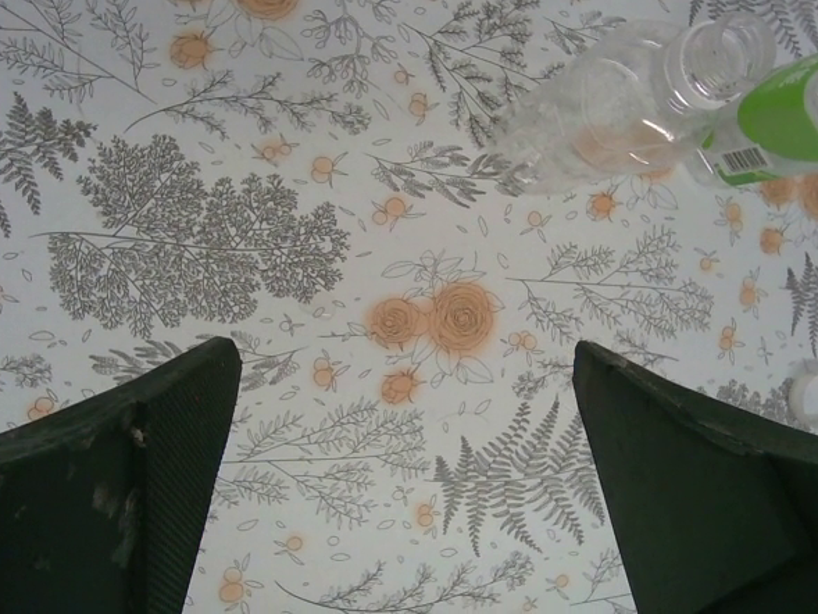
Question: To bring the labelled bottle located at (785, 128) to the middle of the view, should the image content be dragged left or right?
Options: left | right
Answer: left

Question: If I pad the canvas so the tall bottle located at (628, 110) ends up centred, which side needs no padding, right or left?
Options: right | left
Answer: left

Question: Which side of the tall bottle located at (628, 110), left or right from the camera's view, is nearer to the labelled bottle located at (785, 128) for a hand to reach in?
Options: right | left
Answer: right

